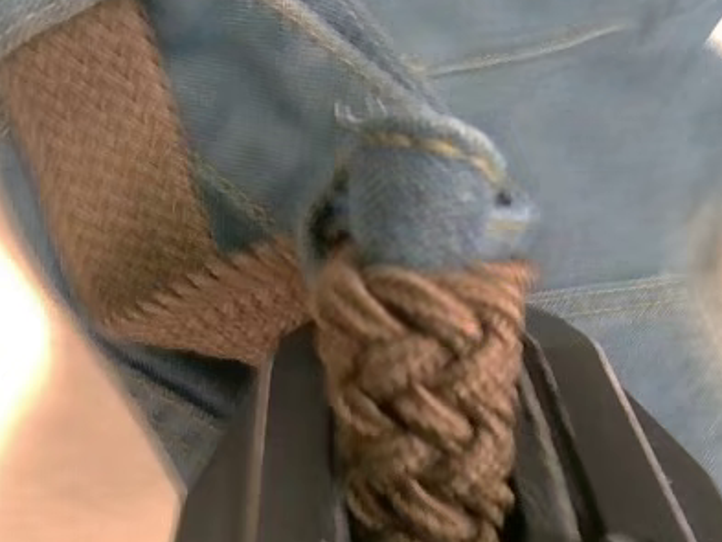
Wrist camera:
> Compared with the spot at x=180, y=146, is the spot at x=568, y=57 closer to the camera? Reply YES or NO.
NO
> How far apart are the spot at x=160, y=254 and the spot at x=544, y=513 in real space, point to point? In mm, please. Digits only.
75
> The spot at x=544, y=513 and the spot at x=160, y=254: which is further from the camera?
spot at x=160, y=254
